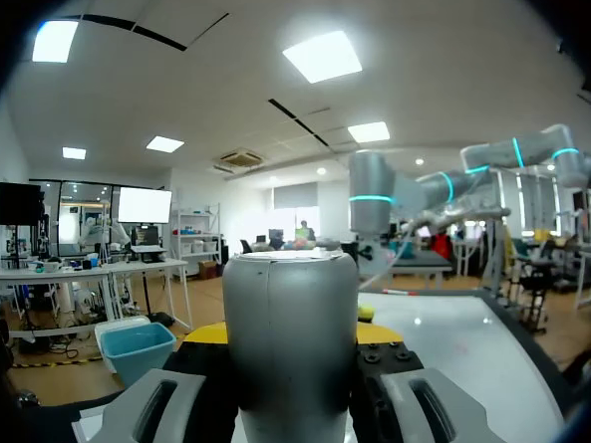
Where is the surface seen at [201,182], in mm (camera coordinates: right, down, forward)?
(-2315, -985, 4823)

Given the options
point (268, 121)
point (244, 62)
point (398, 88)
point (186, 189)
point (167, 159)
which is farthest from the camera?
point (186, 189)

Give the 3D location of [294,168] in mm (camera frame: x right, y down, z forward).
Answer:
(-23, -1211, 4740)

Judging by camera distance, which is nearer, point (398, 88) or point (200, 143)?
point (398, 88)

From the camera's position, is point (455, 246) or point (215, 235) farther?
point (215, 235)

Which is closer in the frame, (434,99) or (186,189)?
(434,99)

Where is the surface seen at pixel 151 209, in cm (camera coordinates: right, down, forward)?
(-149.6, -14.6, 183.9)

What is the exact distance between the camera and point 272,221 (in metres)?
5.765

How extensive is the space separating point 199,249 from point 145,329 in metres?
3.483

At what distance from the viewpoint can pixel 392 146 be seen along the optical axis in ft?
11.610

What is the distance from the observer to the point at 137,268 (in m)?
1.356

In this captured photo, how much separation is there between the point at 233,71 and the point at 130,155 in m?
3.046

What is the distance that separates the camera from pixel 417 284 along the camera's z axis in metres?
2.884

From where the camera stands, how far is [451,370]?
0.700ft

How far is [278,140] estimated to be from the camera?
3.562 metres

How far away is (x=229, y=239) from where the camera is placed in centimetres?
528.4

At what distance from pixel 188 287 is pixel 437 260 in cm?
380.4

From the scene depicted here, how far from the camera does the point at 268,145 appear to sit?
3741mm

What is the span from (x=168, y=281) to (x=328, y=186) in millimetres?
4121

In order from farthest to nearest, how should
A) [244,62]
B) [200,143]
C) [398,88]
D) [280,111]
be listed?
[200,143], [280,111], [398,88], [244,62]

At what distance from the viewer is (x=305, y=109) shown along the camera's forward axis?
8.428 feet

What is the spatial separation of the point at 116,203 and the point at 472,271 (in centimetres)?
763.2

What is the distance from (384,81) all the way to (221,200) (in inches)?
179.95
